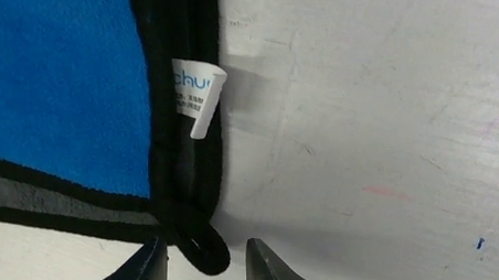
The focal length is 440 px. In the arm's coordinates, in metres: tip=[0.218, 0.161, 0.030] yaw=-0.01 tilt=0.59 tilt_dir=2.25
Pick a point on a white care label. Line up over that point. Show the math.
White care label: pixel (199, 81)
Where the gripper would land: (229, 218)
Offset right in the image ≈ -0.007 m
Offset up in the image ≈ 0.054 m
Image right, in the arm's axes = (cos(yaw), sin(yaw)) = (cos(-0.01), sin(-0.01)) = (1.000, -0.010)
Image up, in the arm's axes = (-sin(yaw), cos(yaw)) = (0.010, 1.000)
Move = offset right * image right + offset up * image up = -0.007 * (1.000, -0.010) + 0.054 * (0.010, 1.000) = (-0.006, 0.054) m
New position = tip + move = (0.218, 0.161) + (-0.006, 0.054) = (0.212, 0.215) m
Length of the move = sqrt((-0.006)^2 + 0.054^2) = 0.054 m
Lined up to begin with (within 0.02 m)? 0.054 >= 0.02, so no
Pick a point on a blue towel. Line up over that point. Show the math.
Blue towel: pixel (13, 47)
Where the gripper would land: (229, 218)
Offset right in the image ≈ -0.080 m
Offset up in the image ≈ 0.062 m
Image right, in the arm's axes = (cos(yaw), sin(yaw)) = (cos(-0.01), sin(-0.01)) = (1.000, -0.010)
Image up, in the arm's axes = (-sin(yaw), cos(yaw)) = (0.010, 1.000)
Move = offset right * image right + offset up * image up = -0.080 * (1.000, -0.010) + 0.062 * (0.010, 1.000) = (-0.079, 0.063) m
New position = tip + move = (0.218, 0.161) + (-0.079, 0.063) = (0.139, 0.224) m
Length of the move = sqrt((-0.079)^2 + 0.063^2) = 0.101 m
Lined up to begin with (within 0.02 m)? 0.101 >= 0.02, so no
